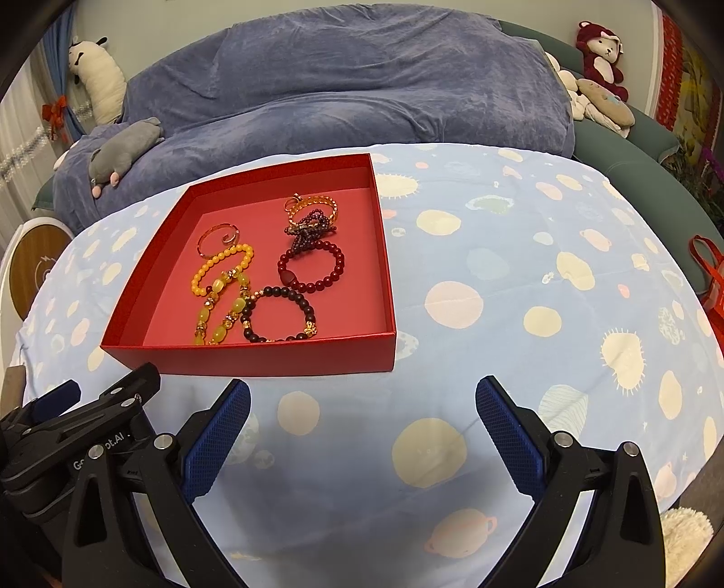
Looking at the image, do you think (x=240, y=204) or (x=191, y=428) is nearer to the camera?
(x=191, y=428)

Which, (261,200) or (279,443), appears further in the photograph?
(261,200)

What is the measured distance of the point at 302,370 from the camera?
0.180 metres

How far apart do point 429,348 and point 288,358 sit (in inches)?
3.84

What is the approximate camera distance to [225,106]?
3.054ft

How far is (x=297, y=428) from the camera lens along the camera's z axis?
0.168m

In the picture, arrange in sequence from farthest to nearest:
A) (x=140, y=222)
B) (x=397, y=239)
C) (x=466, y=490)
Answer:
1. (x=140, y=222)
2. (x=397, y=239)
3. (x=466, y=490)

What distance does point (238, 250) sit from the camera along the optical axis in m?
0.274

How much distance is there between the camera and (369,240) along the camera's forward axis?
0.268 m

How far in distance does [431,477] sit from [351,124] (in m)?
0.885

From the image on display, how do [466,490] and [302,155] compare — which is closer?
[466,490]

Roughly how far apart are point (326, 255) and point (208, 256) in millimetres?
137

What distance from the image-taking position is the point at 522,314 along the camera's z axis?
205 millimetres

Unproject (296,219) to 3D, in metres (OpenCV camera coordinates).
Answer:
(-0.076, -0.096, 0.300)

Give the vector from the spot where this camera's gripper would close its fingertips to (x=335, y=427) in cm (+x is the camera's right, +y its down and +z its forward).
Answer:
(-1.9, 4.2, 3.8)

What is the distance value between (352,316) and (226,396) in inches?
5.42

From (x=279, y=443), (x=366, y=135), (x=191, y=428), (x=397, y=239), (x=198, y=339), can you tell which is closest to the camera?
(x=191, y=428)

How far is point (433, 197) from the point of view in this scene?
0.312 meters

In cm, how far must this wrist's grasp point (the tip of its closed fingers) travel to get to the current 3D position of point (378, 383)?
5.8

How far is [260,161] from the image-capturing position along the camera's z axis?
0.423 m

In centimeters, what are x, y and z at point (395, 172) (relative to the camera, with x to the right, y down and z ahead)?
(4.4, -18.3, 35.6)

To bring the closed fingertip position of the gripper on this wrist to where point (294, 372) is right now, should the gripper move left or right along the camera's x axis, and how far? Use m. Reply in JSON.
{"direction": "left", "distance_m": 0.047}

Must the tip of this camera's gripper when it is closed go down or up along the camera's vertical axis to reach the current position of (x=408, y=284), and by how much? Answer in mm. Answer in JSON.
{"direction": "up", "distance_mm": 54}

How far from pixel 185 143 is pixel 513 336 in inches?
46.47

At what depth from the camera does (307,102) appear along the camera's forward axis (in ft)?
2.649

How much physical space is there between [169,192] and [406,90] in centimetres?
96.1

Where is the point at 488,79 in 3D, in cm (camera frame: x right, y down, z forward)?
(51.2, -91.7, 78.0)
